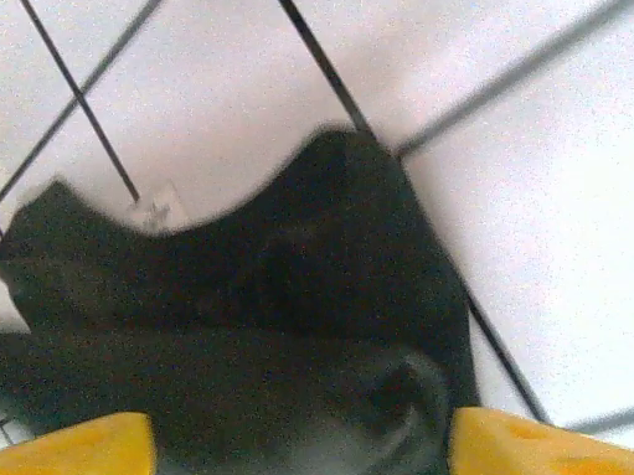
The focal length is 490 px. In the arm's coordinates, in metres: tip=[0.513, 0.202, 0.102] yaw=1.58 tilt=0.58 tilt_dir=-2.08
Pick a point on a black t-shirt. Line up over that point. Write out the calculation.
Black t-shirt: at (268, 313)
Going straight down, the gripper lands at: (410, 329)
Error right in the image ≈ -0.049 m
Error up in the image ≈ -0.001 m
Image right, in the arm's axes = (cos(yaw), sin(yaw)) = (cos(1.58), sin(1.58)) = (-0.009, 1.000)
Image up, in the arm's axes = (-sin(yaw), cos(yaw)) = (-1.000, -0.009)
Move = error right × image right + error up × image up = -0.049 × (-0.009, 1.000) + (-0.001) × (-1.000, -0.009) = (0.001, -0.049) m
Goal = tip + move = (0.513, 0.202) + (0.001, -0.049) = (0.514, 0.153) m
Distance to move = √(0.001² + (-0.049)²) = 0.049 m
Lined up before moving (within 0.02 m)? 0.049 ≥ 0.02, so no
